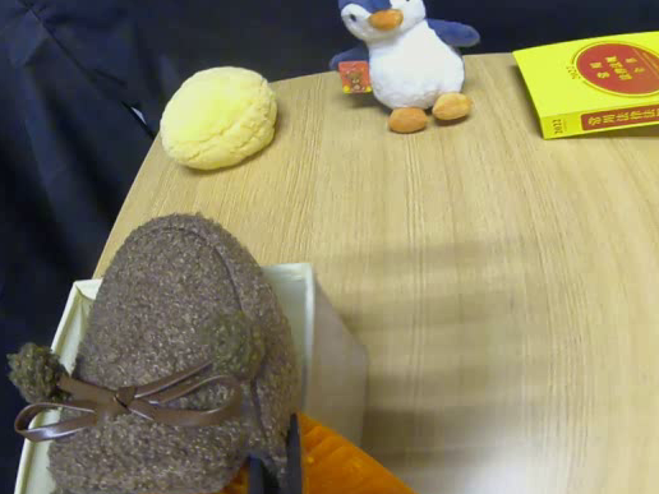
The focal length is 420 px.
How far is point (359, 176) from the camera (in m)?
0.470
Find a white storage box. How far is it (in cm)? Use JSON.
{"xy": [331, 389], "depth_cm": 22.2}
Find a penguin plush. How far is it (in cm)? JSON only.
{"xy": [416, 68], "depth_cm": 42.5}
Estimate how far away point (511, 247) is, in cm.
35.5
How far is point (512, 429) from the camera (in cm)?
26.6
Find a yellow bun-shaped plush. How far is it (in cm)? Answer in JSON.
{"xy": [217, 121], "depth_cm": 48.5}
